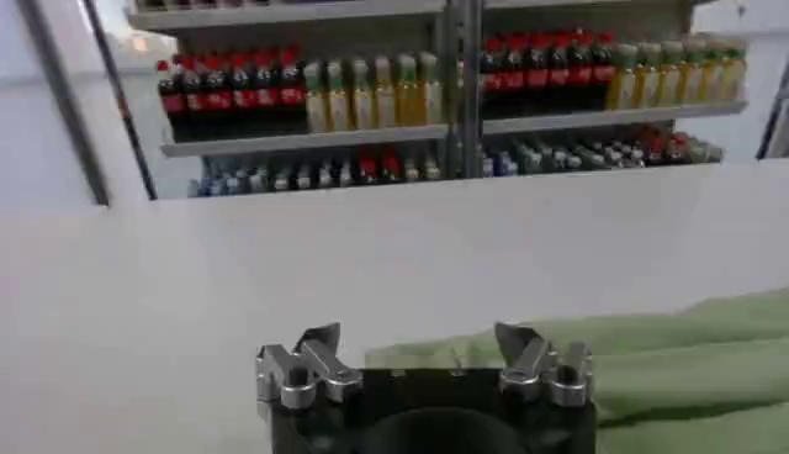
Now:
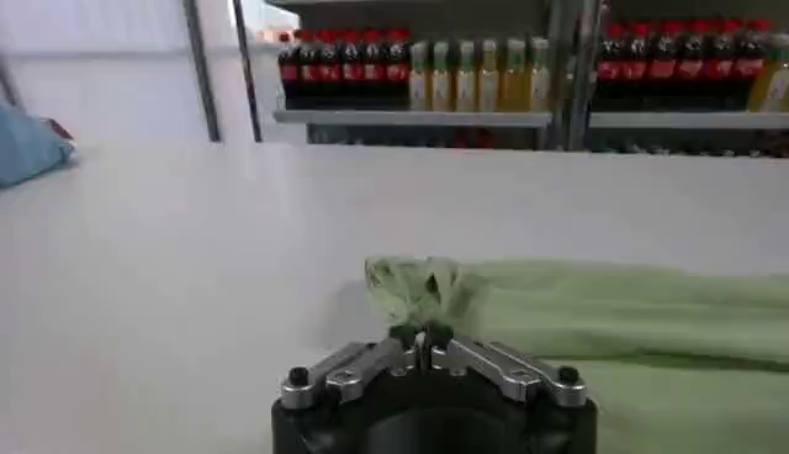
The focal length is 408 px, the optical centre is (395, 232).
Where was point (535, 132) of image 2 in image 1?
[435, 143]
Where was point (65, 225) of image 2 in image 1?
out of view
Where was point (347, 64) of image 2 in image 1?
[237, 90]
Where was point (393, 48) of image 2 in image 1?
[285, 71]
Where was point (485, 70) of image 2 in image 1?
[380, 88]
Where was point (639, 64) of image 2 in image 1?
[517, 75]
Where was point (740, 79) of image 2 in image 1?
[598, 84]
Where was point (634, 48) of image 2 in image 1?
[511, 60]
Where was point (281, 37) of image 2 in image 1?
[159, 65]
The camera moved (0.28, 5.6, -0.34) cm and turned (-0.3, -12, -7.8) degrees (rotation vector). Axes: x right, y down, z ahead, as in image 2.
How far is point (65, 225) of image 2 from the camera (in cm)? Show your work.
Same point in image 1: out of view, so can't triangulate
Estimated depth ≈ 39.4 cm
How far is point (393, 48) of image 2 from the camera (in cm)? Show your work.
Same point in image 1: (285, 71)
Lens distortion: small
Corrected for the turn = (285, 71) rotated by (0.3, 12, 7.8) degrees = (395, 66)
Disparity in y = 66 - 48 = 18 px
Pixels from centre = 66 - 232 = -166 px
Depth = (focal length · move down - pixels from centre · move ahead) / disparity = (408 · 5.6 - (-166) · (-0.34)) / 18 = (2284.8 - 56.44) / 18 = 2228.36 / 18 = 123.8 cm
